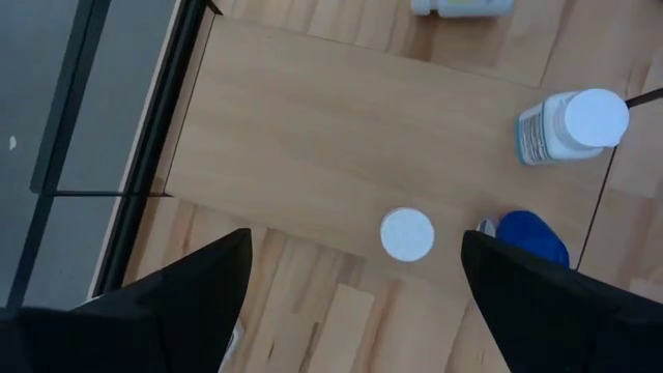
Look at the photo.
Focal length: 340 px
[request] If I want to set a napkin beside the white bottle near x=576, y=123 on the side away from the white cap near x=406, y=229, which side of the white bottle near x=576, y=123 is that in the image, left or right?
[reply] right
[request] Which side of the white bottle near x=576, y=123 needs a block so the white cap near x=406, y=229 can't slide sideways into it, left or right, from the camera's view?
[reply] left
